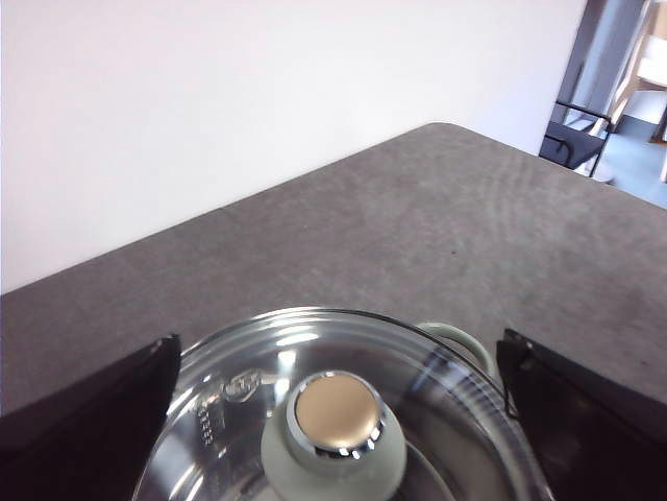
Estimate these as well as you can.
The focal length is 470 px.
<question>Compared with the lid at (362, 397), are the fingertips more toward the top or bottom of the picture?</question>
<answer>top</answer>
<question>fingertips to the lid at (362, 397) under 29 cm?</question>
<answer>yes</answer>
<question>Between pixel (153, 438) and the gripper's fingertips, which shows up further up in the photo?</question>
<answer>the gripper's fingertips</answer>
